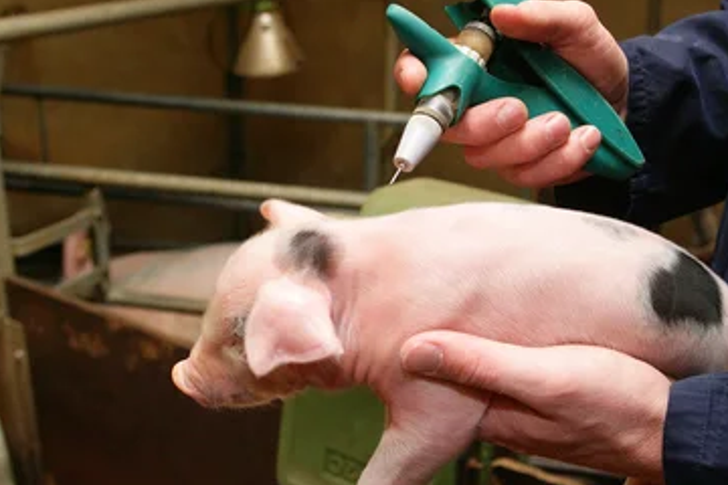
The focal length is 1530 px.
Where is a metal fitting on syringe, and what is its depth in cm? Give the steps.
Position in the image: (441, 102)
Opposite edges: (391, 182), (488, 25)
Size in pixels = sqrt((488 - 391)**2 + (182 - 25)**2) = 185 px
Actual size ~ 10.3 cm
Distance = focal length * actual size / size in pixels = 1530 * 10.3 / 185 = 85.2 cm
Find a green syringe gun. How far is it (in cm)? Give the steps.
Position in the image: (500, 77)
Opposite edges: (387, 17), (642, 154)
Size in pixels = sqrt((642 - 387)**2 + (154 - 17)**2) = 289 px
Actual size ~ 17.2 cm
Distance = focal length * actual size / size in pixels = 1530 * 17.2 / 289 = 91.1 cm
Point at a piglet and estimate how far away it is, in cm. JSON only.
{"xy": [476, 292], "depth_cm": 87.2}
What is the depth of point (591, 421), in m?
0.803
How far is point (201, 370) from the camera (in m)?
0.928
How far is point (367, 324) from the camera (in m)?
0.890
